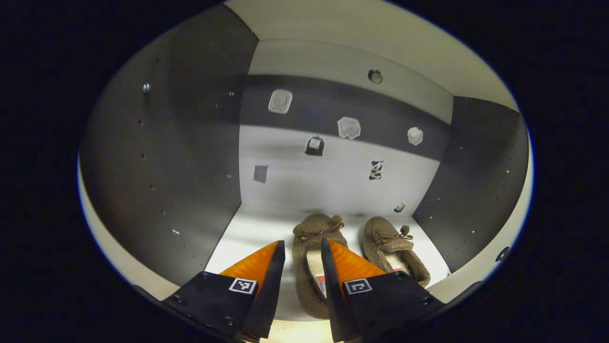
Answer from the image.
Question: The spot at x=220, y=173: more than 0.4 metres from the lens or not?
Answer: No.

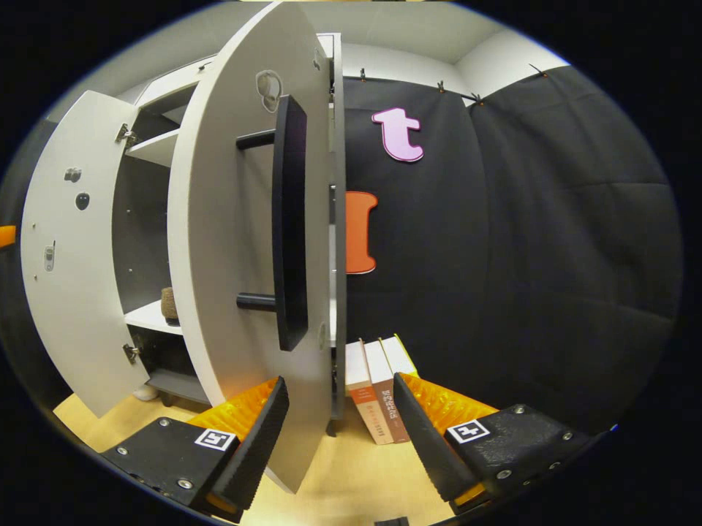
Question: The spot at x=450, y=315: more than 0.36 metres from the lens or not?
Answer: Yes.

